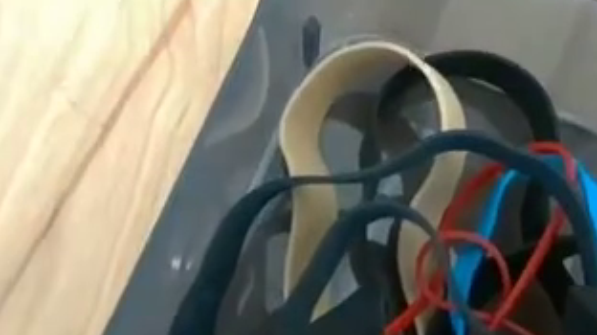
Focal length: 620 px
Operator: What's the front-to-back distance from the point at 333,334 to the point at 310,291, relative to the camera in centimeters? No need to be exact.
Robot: 6
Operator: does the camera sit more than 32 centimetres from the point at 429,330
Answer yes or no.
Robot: no
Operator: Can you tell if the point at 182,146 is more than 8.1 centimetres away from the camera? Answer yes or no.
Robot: yes
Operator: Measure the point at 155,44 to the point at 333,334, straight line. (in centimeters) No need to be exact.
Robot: 13
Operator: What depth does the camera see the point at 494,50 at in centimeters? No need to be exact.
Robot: 19
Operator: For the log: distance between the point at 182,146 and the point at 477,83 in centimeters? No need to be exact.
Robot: 9
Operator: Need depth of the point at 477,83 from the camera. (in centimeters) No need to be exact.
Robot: 18
